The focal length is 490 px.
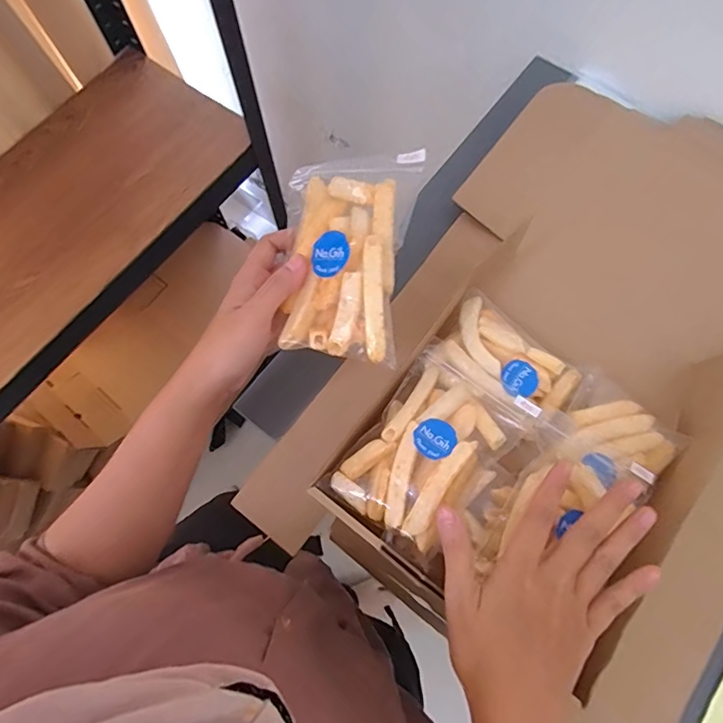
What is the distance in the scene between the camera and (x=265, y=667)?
24.5 centimetres

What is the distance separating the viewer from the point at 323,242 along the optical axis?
306mm

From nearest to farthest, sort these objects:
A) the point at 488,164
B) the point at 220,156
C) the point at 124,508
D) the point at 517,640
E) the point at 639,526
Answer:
1. the point at 517,640
2. the point at 639,526
3. the point at 124,508
4. the point at 488,164
5. the point at 220,156

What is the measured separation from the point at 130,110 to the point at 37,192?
0.666ft

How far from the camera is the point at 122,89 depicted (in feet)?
2.73

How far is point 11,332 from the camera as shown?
67.7cm

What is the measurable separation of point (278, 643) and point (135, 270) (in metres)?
0.60

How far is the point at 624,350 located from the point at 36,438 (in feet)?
3.54

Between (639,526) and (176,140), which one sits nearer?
(639,526)

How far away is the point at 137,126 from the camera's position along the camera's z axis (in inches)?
31.64

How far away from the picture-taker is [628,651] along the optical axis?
37.1 centimetres

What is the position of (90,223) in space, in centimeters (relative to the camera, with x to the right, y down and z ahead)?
(-40.9, -20.8, 74.0)

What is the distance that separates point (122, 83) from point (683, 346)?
0.93m

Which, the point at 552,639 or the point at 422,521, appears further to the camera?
the point at 422,521

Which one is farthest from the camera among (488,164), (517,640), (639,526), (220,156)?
(220,156)

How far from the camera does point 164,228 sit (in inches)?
28.44

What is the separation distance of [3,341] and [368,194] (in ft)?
2.03

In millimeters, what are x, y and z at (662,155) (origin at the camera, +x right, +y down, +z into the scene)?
(296, -203, 481)

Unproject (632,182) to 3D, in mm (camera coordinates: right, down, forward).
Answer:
(262, -173, 474)

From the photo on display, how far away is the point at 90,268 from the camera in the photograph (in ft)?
2.31

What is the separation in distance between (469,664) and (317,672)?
0.09 metres

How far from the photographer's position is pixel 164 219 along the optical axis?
0.72 meters
